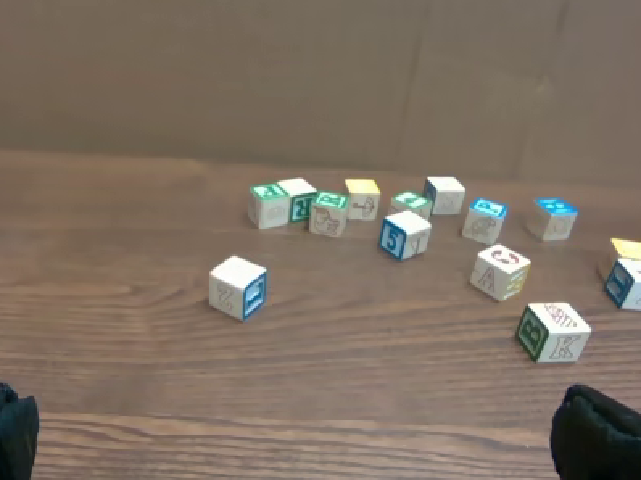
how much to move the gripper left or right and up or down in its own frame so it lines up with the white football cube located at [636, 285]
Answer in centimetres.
28.0 centimetres right; 14.4 centimetres down.
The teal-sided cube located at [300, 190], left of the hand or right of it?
Right.
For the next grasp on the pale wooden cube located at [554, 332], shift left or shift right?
Right.
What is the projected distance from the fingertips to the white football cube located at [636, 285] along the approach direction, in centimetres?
27.2 centimetres.
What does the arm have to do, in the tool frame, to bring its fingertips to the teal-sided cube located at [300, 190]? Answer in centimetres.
2.3 centimetres right; 11.1 centimetres down; 38.5 centimetres forward.
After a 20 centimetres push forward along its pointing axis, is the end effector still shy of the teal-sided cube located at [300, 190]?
Yes.
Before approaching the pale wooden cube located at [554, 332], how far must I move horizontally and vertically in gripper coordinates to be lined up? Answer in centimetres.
18.3 centimetres right; 13.8 centimetres down.
